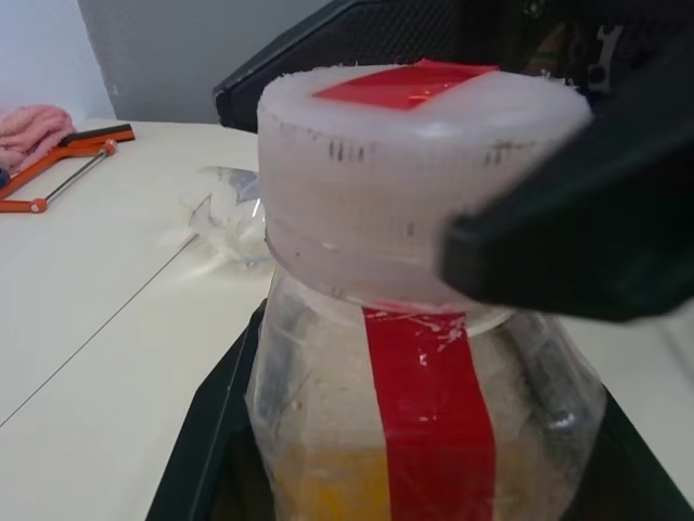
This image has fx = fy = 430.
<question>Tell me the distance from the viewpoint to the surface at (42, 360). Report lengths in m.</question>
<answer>0.264 m.</answer>
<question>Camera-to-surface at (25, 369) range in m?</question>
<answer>0.259 m.</answer>
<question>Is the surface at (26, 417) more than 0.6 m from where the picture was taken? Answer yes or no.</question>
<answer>No.</answer>
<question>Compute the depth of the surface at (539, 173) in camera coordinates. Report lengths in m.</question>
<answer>0.049 m.</answer>
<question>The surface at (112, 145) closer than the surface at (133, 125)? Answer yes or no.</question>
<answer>Yes.</answer>
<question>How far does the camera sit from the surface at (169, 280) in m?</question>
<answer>0.330 m.</answer>
